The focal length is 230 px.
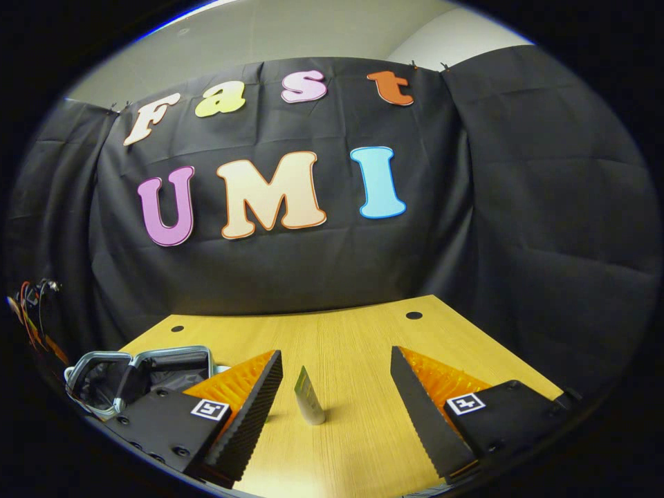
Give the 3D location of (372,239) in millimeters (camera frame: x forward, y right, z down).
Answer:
(801, 148, -39)

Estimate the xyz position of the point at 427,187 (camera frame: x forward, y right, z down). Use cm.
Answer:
(81.0, 38.8, -28.9)

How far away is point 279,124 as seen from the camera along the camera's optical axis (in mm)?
752

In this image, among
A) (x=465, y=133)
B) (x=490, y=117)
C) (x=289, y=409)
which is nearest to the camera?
(x=289, y=409)

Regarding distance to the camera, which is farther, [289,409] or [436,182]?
[436,182]

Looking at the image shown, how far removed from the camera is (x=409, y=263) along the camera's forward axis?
32.75 inches

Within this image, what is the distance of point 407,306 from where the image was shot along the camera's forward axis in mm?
782

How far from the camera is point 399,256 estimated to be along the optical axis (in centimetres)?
82.3

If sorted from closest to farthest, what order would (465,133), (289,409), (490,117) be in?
(289,409) < (490,117) < (465,133)

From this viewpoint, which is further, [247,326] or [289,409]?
[247,326]

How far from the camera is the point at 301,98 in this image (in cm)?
76.4

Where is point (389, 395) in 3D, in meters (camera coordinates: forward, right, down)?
(0.340, 0.115, 0.331)

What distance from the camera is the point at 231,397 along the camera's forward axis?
0.079m

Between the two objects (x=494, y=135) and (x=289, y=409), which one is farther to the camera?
(x=494, y=135)

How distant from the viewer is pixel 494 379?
29.0 cm

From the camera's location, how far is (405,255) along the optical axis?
2.708 feet

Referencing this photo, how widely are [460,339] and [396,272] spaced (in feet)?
1.308

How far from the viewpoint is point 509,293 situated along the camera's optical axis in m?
0.681

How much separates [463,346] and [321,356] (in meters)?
0.378

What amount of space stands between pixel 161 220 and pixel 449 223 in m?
1.170

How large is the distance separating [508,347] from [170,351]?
1210 mm

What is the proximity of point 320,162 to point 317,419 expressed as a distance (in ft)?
2.841

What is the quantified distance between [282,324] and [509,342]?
0.963 m
